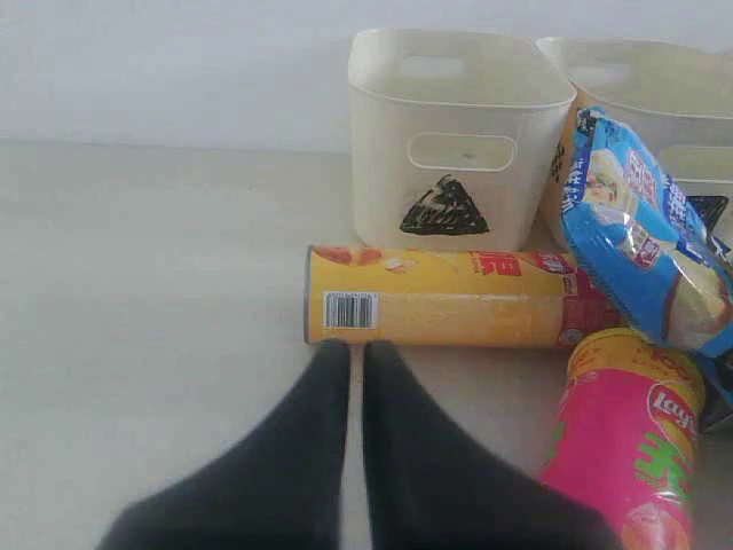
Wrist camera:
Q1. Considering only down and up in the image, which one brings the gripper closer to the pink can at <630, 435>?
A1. down

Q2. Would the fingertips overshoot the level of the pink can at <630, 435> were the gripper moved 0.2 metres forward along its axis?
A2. yes

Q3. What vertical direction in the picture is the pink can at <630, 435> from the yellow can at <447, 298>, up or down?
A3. down

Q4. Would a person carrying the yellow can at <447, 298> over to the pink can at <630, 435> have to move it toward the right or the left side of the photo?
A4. right

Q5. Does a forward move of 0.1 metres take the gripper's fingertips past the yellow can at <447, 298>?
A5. no

